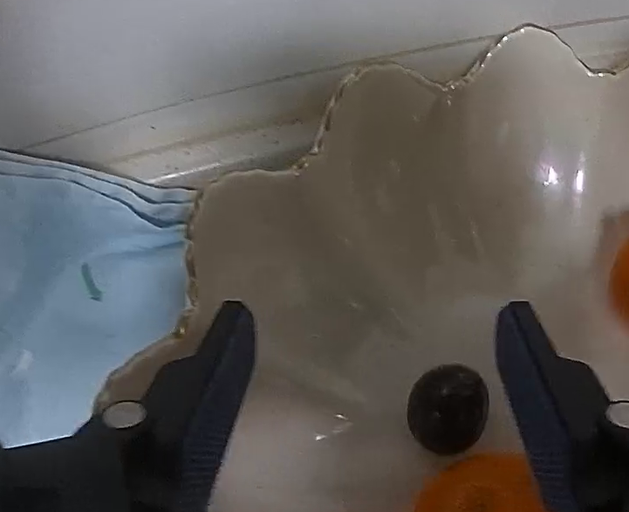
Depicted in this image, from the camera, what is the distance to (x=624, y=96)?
0.169 m

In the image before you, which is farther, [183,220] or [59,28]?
[183,220]

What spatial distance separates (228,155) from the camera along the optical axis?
194 mm

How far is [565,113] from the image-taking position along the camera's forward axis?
174 mm

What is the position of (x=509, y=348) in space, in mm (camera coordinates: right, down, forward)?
(39, 20, 104)

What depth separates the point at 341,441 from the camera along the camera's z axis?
0.558ft

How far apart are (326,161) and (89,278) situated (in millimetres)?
109

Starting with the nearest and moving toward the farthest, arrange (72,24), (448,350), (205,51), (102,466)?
(102,466)
(72,24)
(205,51)
(448,350)

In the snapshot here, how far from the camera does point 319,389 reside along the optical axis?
171mm

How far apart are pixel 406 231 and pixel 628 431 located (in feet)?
0.384

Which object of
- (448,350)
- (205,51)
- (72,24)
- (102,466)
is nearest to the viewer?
(102,466)

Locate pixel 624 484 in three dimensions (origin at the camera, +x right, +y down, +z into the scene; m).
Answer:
(0.044, 0.036, 0.065)

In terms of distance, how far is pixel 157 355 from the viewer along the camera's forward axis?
0.134 m

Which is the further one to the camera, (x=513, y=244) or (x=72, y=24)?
(x=513, y=244)

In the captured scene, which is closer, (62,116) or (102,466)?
(102,466)

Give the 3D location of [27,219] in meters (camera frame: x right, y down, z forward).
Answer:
(-0.103, -0.009, 0.173)

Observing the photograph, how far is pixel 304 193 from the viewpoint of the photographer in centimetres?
16.2

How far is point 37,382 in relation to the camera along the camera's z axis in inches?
7.63

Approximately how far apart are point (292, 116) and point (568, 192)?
0.354 ft

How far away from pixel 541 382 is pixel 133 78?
0.493ft

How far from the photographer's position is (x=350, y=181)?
16.8cm

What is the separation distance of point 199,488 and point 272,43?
137 mm

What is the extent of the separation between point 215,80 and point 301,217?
0.058 meters
